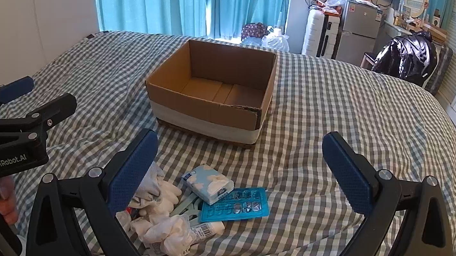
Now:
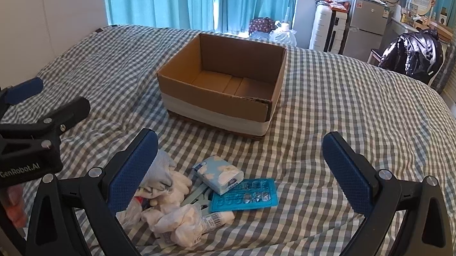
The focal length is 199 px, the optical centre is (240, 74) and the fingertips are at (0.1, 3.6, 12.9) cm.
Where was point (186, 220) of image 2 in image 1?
[175, 231]
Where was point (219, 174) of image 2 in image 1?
[208, 184]
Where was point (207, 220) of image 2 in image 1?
[197, 230]
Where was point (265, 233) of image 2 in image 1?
[256, 244]
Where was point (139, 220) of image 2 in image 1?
[129, 229]
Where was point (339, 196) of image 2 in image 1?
[332, 204]
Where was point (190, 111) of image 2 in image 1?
[179, 119]
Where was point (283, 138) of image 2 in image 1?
[275, 145]
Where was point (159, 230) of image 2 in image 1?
[149, 241]
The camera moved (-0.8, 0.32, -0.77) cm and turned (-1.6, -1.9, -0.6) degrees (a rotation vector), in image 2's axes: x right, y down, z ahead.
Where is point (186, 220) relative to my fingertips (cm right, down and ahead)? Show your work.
Same point in image 1: (175, 231)
Lens distortion: too large to triangulate
Depth ≈ 17.6 cm
Right of the camera ≈ -6.3 cm
Down from the camera ≈ 17.0 cm
Offset = (right, down, depth) − fingertips = (-6.3, 17.0, 17.6) − (0.1, 3.6, 12.9) = (-6.4, 13.4, 4.7) cm
If I closed now, would that point be between the fingertips? no
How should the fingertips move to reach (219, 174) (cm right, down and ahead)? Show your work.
Same point in image 1: (208, 184)
Lens distortion: too large to triangulate
Depth ≈ 27.3 cm
Right of the camera ≈ -3.3 cm
Down from the camera ≈ 15.4 cm
Offset = (right, down, depth) − fingertips = (-3.3, 15.4, 27.3) − (0.1, 3.6, 12.9) = (-3.4, 11.8, 14.4) cm
If I closed now, would that point be between the fingertips? no
